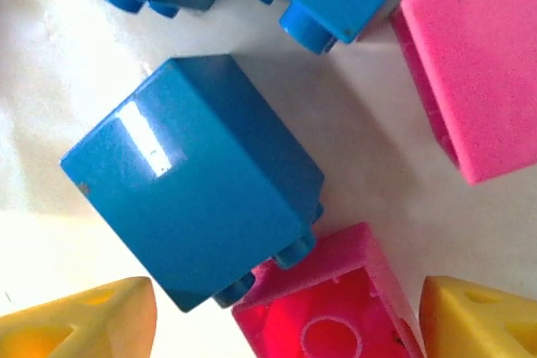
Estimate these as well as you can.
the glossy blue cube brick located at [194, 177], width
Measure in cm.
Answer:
4cm
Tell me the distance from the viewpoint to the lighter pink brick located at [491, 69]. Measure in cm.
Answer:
6cm
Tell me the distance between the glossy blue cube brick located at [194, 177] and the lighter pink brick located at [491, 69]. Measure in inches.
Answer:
2in
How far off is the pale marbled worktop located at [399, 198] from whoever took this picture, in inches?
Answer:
4in
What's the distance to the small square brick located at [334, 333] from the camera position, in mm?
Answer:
88mm
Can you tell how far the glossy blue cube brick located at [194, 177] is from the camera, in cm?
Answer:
8cm
